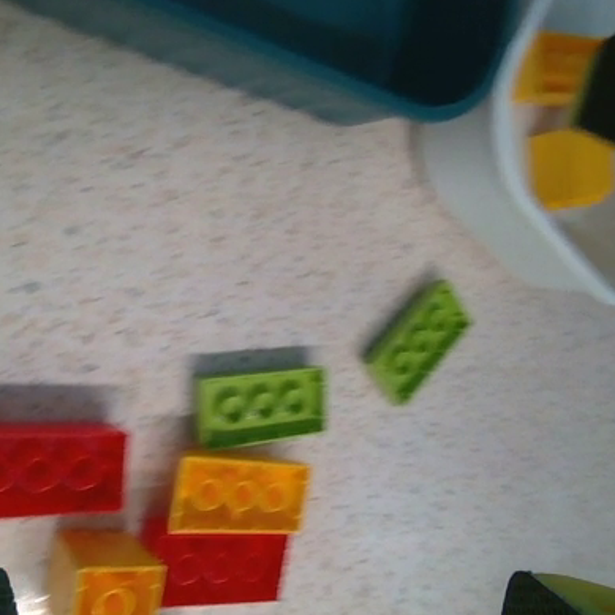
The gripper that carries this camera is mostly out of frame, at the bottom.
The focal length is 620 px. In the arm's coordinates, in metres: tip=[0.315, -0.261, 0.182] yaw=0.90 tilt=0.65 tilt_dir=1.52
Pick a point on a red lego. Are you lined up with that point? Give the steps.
Red lego: pixel (8, 468)
Spot straight below the gripper: (42, 432)
Gap right in the image ≈ -0.013 m
Gap up in the image ≈ -0.011 m
Image right, in the arm's axes = (cos(yaw), sin(yaw)) = (cos(0.90), sin(0.90)) = (0.622, 0.783)
Image up, in the arm's axes = (-sin(yaw), cos(yaw)) = (-0.783, 0.622)
Move = gap right * image right + gap up * image up = -0.013 * (0.622, 0.783) + (-0.011) * (-0.783, 0.622) = (0.001, -0.017) m
Target = tip + move = (0.315, -0.261) + (0.001, -0.017) = (0.316, -0.278) m
Length of the move = sqrt(0.001^2 + (-0.017)^2) = 0.017 m
Lined up (within 0.02 m)? 0.017 < 0.02, so yes
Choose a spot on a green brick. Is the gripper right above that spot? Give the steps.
Green brick: pixel (419, 337)
Spot straight below the gripper: (42, 432)
Gap right in the image ≈ 0.192 m
Gap up in the image ≈ 0.028 m
Image right, in the arm's axes = (cos(yaw), sin(yaw)) = (cos(0.90), sin(0.90)) = (0.622, 0.783)
Image up, in the arm's axes = (-sin(yaw), cos(yaw)) = (-0.783, 0.622)
Move = gap right * image right + gap up * image up = 0.192 * (0.622, 0.783) + 0.028 * (-0.783, 0.622) = (0.098, 0.168) m
Target = tip + move = (0.315, -0.261) + (0.098, 0.168) = (0.413, -0.093) m
Length of the move = sqrt(0.098^2 + 0.168^2) = 0.194 m
Lined up (within 0.02 m)? 0.194 >= 0.02, so no
